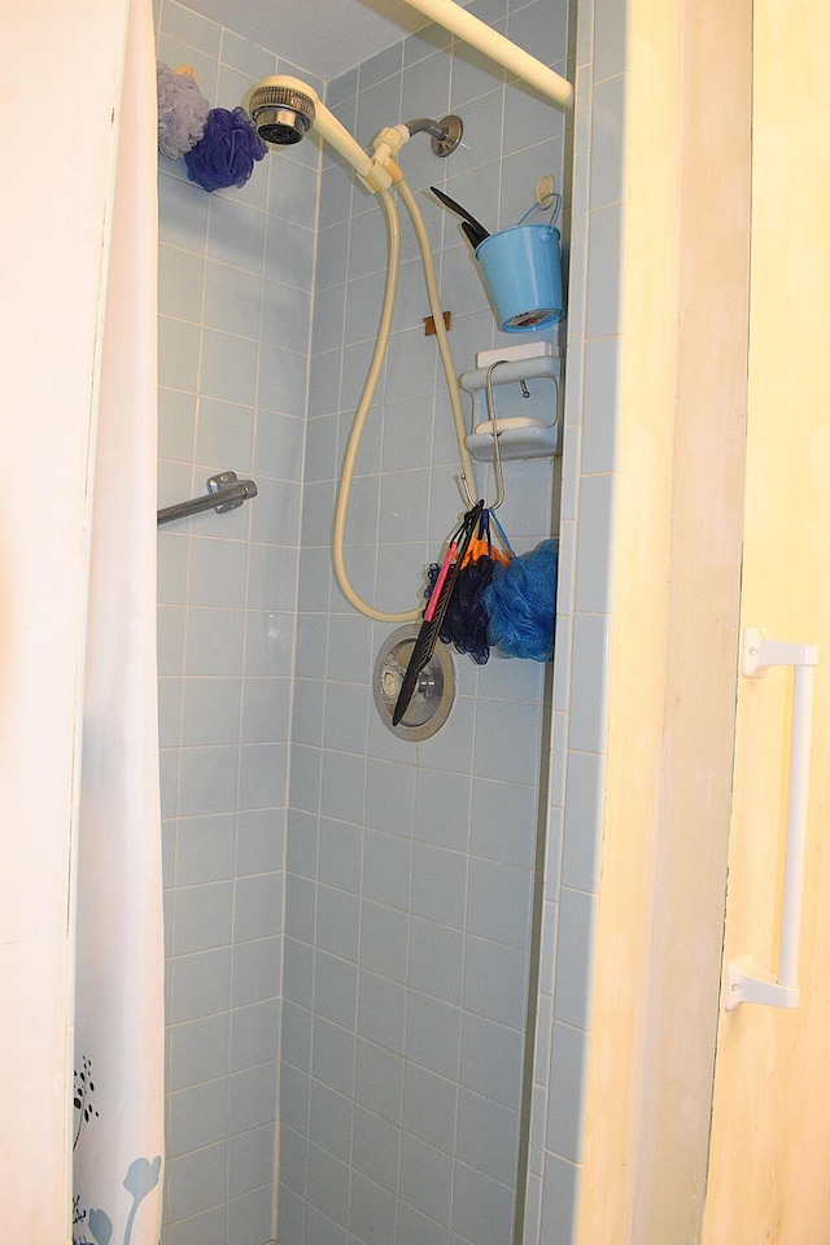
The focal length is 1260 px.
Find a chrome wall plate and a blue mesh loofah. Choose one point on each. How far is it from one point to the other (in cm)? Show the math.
Chrome wall plate: at (426, 691), depth: about 191.0 cm
Blue mesh loofah: at (524, 604), depth: about 164.2 cm
Gap in the image plane: about 17.9 cm
Depth gap = 191.0 - 164.2 = 26.8 cm
Total distance = sqrt(gap in the image plane^2 + depth gap^2) = sqrt(17.9^2 + 26.8^2) = 32.2 cm
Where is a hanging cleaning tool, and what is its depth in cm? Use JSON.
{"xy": [436, 608], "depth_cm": 177.3}
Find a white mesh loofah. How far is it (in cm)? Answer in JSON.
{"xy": [179, 112], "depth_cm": 182.9}
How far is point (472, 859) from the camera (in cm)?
184.2
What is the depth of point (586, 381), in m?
1.434
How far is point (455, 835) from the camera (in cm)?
187.0
